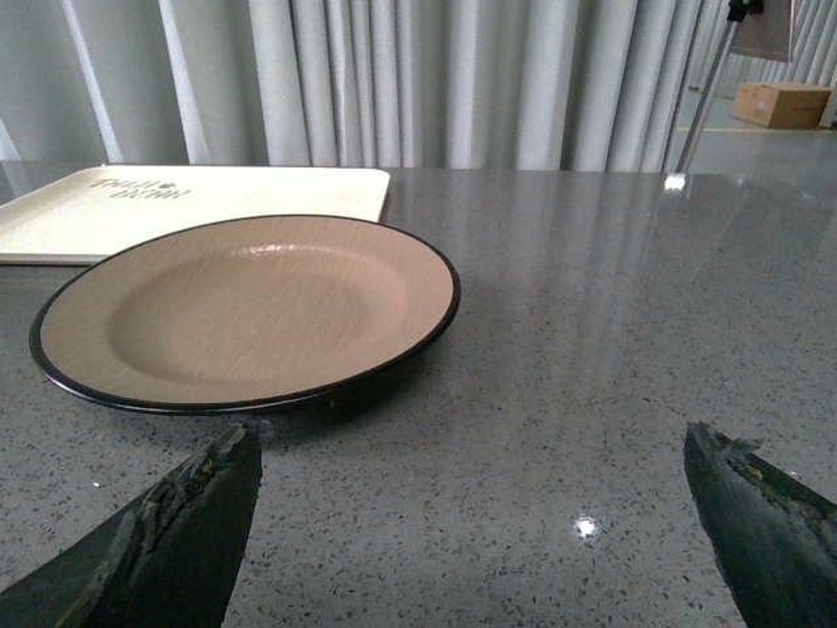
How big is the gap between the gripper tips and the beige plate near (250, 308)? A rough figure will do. 26 centimetres
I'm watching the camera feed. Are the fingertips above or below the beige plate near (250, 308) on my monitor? below
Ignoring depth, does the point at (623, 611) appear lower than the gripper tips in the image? yes
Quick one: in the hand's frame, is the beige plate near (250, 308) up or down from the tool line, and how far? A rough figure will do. down 9 centimetres
